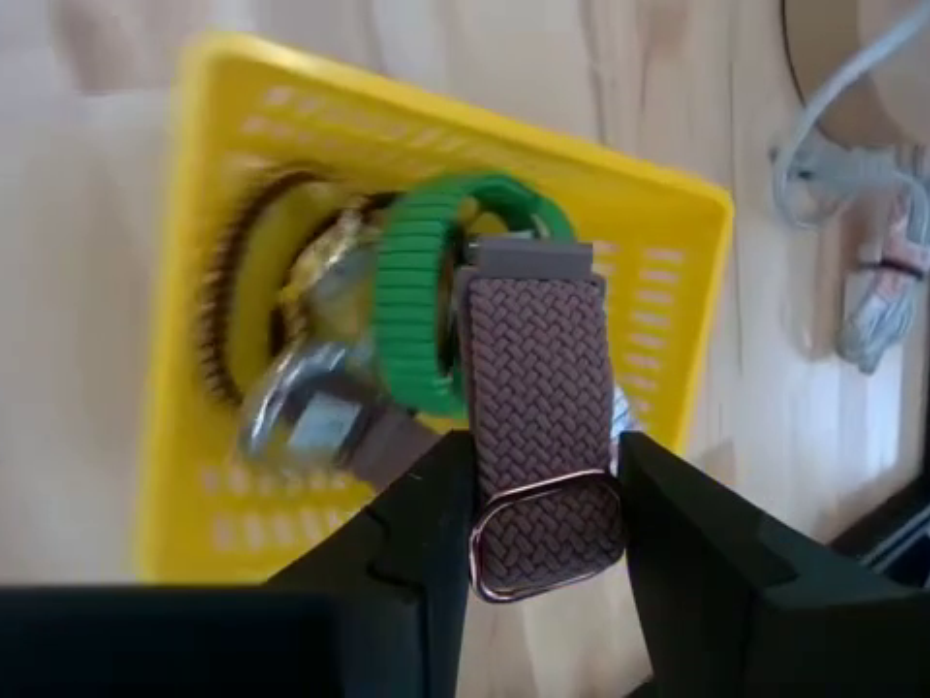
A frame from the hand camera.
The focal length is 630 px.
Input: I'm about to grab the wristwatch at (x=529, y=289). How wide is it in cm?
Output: ~2.2 cm
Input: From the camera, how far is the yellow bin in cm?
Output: ~13.0 cm
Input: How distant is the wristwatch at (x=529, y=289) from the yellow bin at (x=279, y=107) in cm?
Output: ~7.1 cm
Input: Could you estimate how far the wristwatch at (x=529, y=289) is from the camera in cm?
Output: ~10.0 cm
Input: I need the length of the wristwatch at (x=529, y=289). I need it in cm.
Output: ~5.4 cm
